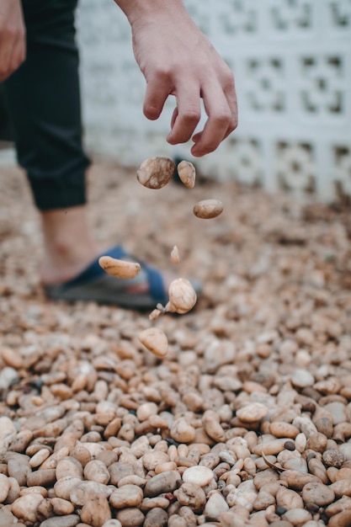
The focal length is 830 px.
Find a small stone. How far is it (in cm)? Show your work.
Pixel: (156, 172)
Edges: (138, 179), (175, 165)
Size in the image = √((175 − 138)² + (179 − 165)²) = 40 px
Real size ≈ 4.5 cm
Distance from the camera = focal length × real size ÷ size in the image = 830 × 4.5 ÷ 40 = 93.4 cm
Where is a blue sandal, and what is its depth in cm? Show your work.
Pixel: (113, 285)
Edges: (44, 287), (199, 285)
Size in the image = √((199 − 44)² + (287 − 285)²) = 155 px
Real size ≈ 24.9 cm
Distance from the camera = focal length × real size ÷ size in the image = 830 × 24.9 ÷ 155 = 133.3 cm
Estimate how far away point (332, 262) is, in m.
1.437
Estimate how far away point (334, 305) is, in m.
1.278
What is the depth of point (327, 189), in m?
1.752
